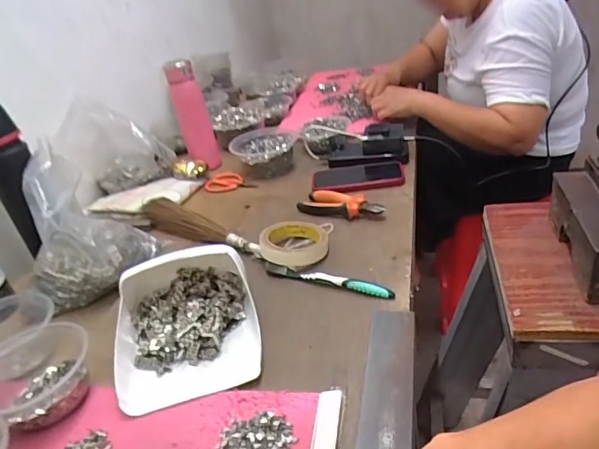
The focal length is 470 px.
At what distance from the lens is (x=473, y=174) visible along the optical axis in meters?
1.04

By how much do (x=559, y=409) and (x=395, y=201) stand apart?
1.539ft

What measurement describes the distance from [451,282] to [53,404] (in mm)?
1191

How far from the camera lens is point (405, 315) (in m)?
0.53

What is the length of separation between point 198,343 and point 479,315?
1.906 ft

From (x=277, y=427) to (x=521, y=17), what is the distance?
0.93 metres

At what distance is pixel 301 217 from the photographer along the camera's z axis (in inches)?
31.04

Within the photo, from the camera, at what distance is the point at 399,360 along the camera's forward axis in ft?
1.56

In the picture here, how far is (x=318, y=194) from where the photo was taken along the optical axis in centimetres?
80.5

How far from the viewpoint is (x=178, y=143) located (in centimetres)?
113.0

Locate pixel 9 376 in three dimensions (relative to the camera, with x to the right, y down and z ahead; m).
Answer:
(-0.336, 0.177, 0.576)

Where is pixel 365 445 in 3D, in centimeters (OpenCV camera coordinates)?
(5.8, 19.5, 40.9)

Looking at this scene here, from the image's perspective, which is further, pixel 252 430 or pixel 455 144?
pixel 455 144

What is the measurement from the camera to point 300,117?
1.20 m

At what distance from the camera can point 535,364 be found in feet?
1.83

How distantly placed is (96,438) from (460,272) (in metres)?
1.15

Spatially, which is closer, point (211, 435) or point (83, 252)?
point (211, 435)

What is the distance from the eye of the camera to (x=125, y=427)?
471 mm

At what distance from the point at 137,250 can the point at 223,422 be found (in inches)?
13.15

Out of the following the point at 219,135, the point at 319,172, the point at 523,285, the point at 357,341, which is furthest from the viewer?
the point at 219,135

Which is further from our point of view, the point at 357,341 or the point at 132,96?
the point at 132,96

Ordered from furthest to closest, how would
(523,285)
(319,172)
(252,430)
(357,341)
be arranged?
(319,172), (523,285), (357,341), (252,430)

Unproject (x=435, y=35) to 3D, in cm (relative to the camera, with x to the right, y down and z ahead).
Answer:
(34.5, -48.1, 117.0)
